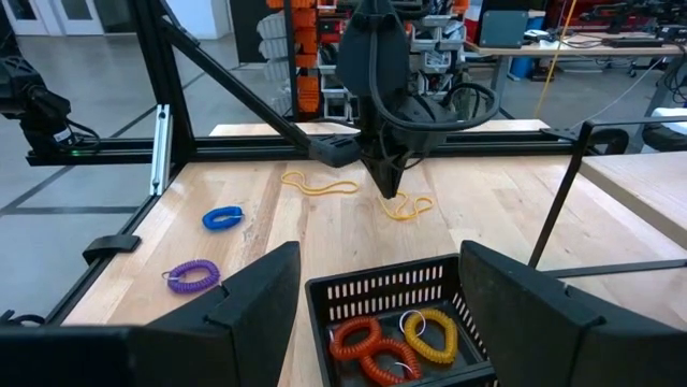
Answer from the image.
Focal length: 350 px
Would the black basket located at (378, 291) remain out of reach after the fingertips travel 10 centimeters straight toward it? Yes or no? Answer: yes
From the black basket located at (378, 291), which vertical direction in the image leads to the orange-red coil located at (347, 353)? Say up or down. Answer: down
